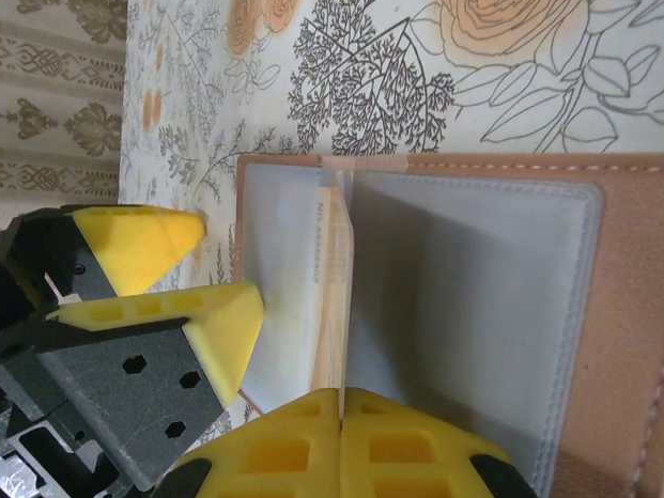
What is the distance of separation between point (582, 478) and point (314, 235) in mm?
90

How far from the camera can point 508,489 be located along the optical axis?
5.4cm

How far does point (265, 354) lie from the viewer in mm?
162

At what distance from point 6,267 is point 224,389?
0.314ft

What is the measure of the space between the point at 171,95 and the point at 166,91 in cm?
2.0

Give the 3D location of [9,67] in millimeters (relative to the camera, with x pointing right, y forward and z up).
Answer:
(-377, 486, 212)

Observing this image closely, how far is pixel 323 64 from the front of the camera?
0.461ft

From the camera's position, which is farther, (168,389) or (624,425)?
(168,389)

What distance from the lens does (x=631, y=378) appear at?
65mm

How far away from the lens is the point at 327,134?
138 millimetres

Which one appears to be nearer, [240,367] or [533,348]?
[533,348]

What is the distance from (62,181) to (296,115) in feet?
1.70

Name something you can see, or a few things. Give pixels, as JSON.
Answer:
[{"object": "thin tan credit card", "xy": [334, 305]}]

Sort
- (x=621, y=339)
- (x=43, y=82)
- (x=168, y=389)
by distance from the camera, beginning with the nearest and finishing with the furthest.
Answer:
(x=621, y=339), (x=168, y=389), (x=43, y=82)

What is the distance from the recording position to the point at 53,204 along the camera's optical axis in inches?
21.51

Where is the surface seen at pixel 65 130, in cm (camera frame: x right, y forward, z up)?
(-34.1, 53.1, 15.1)

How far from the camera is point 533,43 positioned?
0.08m

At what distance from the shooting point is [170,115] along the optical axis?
30.6cm
